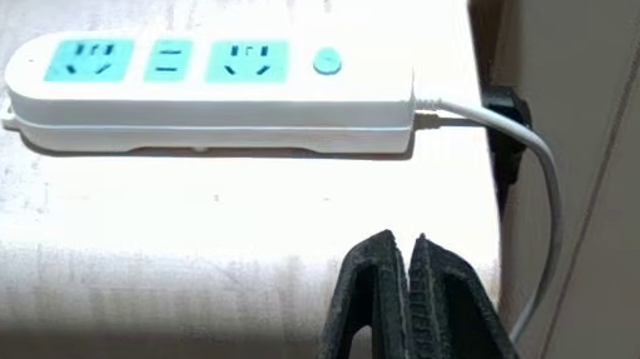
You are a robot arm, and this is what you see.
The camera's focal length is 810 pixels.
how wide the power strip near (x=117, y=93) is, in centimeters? 4.7
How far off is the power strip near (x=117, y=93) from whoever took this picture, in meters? 0.311
